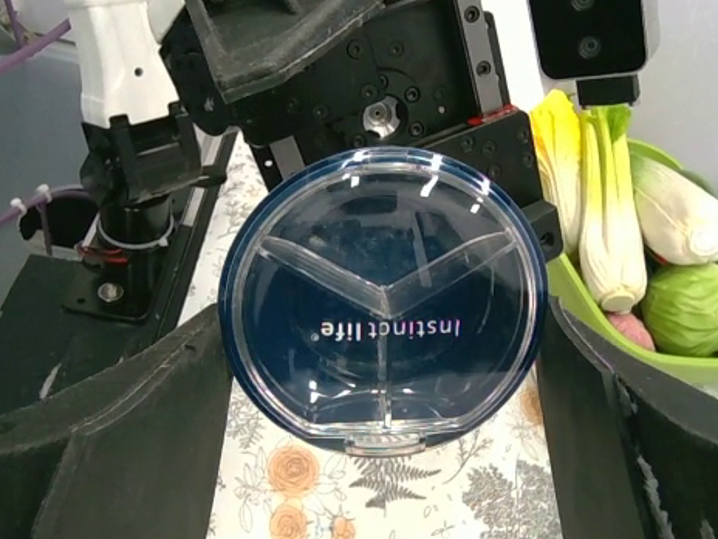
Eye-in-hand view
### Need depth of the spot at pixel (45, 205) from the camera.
23.2 inches

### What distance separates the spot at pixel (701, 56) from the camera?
29.4 inches

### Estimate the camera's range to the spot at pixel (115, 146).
18.1 inches

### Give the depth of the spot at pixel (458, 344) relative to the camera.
5.5 inches

